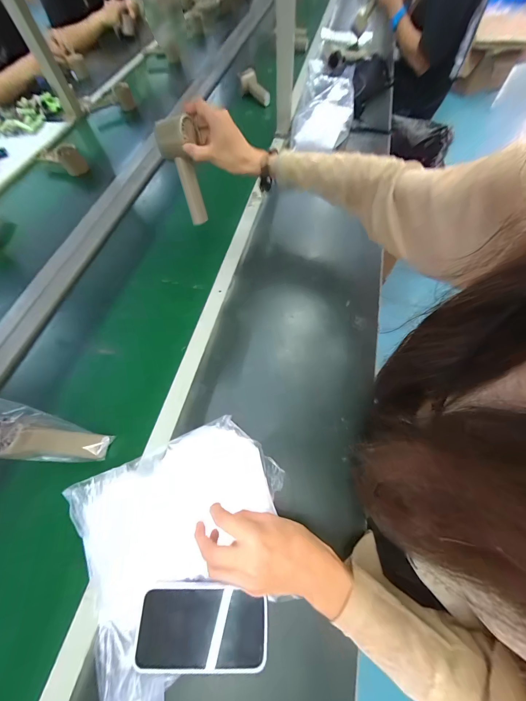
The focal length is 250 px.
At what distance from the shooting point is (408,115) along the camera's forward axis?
953 millimetres

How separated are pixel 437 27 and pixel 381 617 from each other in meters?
1.575

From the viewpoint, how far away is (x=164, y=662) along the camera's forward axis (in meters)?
0.278

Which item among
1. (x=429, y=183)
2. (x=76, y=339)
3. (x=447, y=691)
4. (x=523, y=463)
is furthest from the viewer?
(x=76, y=339)

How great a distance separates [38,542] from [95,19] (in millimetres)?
1532

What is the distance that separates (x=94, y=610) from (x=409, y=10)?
5.877ft

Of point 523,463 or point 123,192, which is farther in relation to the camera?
point 123,192

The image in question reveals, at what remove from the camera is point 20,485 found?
40.8 centimetres

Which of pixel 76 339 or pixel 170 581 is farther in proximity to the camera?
pixel 76 339

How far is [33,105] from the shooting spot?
0.760 m

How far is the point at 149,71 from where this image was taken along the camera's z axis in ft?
3.186

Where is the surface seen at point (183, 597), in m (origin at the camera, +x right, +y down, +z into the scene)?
(-0.096, 0.299, 0.301)

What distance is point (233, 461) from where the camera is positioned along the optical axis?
1.345ft

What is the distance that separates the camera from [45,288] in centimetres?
53.0

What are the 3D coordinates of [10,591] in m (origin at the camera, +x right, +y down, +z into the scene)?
(-0.353, 0.338, 0.348)

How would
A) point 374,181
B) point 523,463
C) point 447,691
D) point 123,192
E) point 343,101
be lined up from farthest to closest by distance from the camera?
point 343,101 > point 123,192 > point 374,181 > point 447,691 > point 523,463

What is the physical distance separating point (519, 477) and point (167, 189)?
0.836 m

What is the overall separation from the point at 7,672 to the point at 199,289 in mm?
595

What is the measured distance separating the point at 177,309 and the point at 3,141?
82.9cm

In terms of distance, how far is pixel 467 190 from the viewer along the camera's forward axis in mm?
259

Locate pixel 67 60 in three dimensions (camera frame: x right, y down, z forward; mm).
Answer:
(-625, -930, 797)

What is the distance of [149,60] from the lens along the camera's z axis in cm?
91.9

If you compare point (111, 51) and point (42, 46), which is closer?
point (42, 46)
